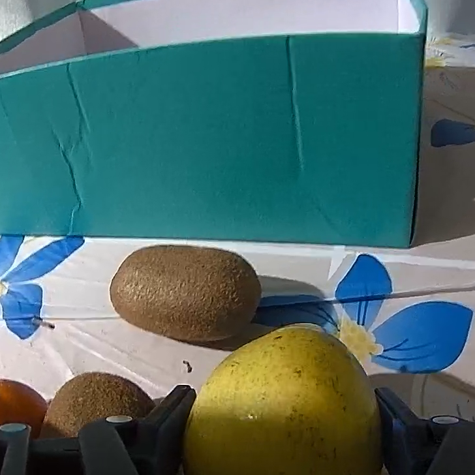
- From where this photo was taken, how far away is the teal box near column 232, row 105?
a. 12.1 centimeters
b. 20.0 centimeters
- b
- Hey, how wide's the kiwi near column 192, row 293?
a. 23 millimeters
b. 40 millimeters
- b
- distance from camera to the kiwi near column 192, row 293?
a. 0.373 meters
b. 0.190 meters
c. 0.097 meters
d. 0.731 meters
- b
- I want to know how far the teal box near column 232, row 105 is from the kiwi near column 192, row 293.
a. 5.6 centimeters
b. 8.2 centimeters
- b
